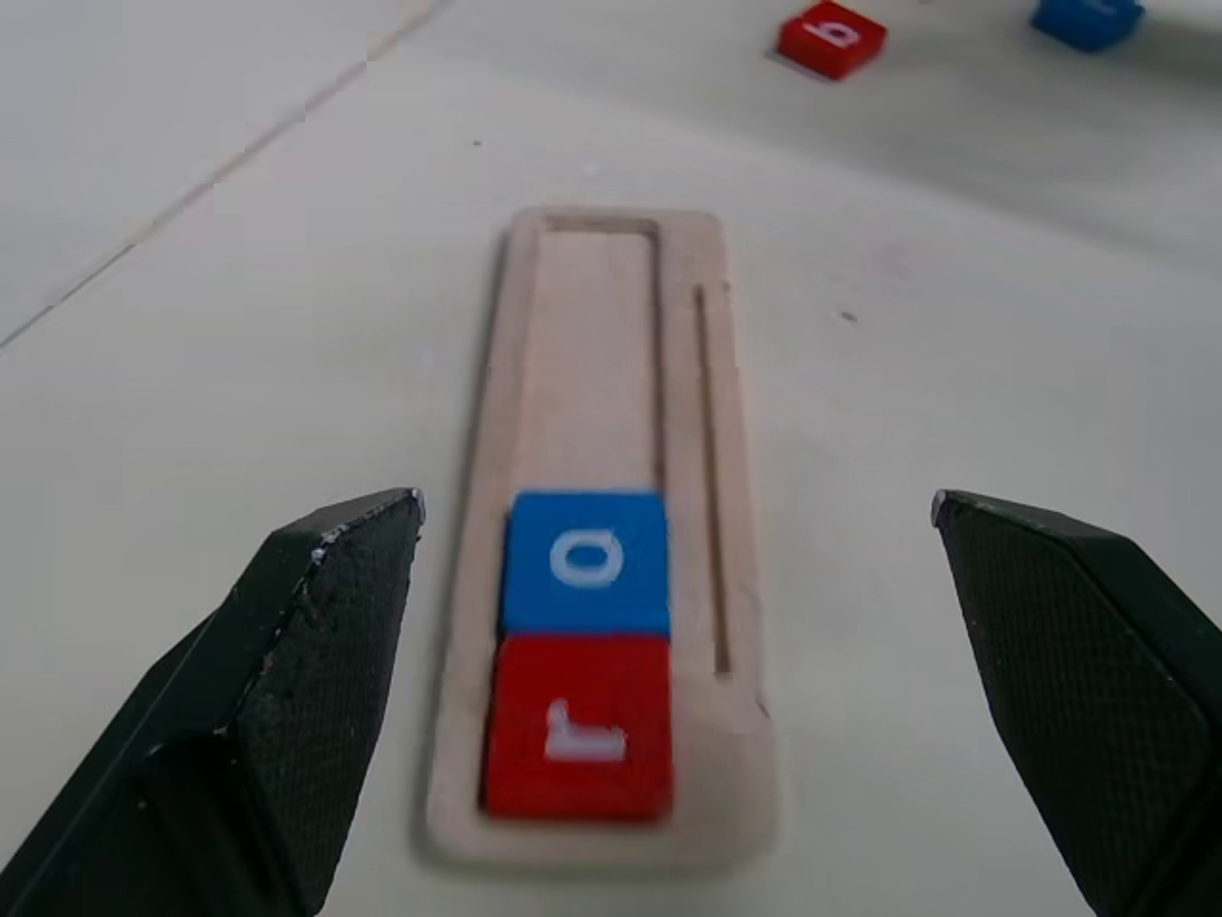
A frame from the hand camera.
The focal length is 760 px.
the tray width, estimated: 2 inches.
